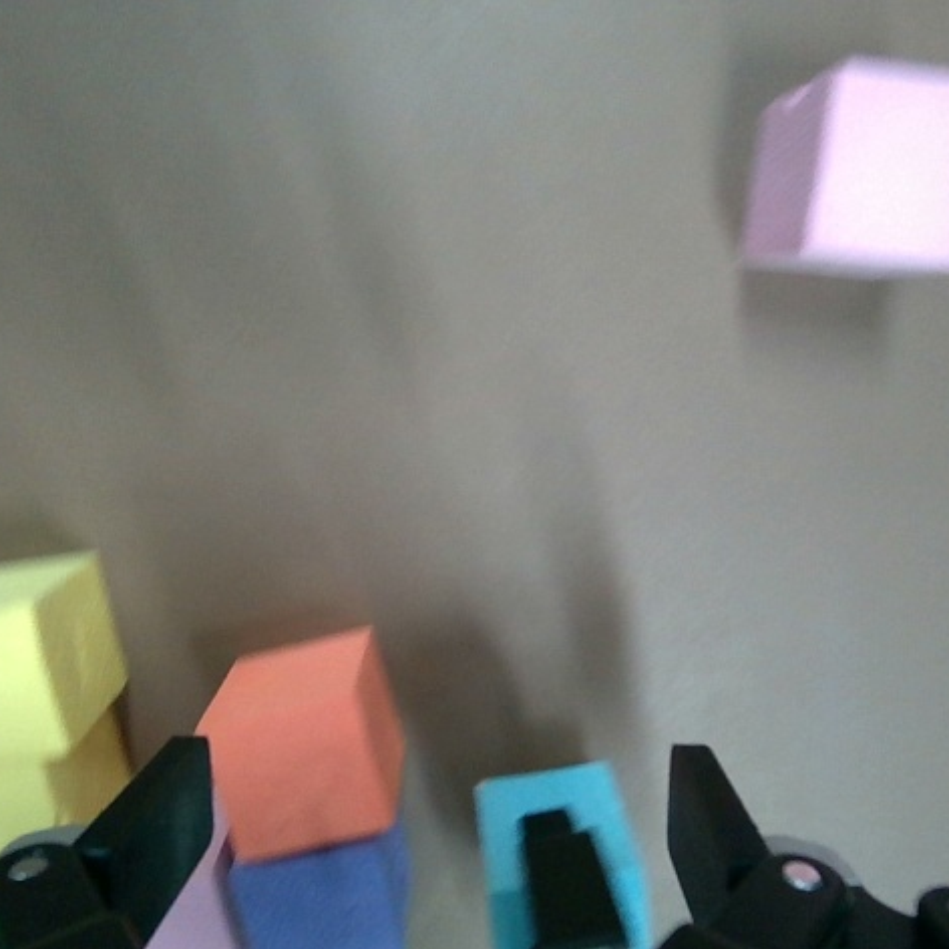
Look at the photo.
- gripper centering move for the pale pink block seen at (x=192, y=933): Left 10.0 cm; down 11.1 cm
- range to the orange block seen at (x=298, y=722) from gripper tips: 12.4 cm
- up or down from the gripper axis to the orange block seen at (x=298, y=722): Down
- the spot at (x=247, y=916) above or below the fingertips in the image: Below
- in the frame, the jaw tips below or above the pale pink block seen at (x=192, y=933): Above
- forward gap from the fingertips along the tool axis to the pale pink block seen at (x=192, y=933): 11.0 cm
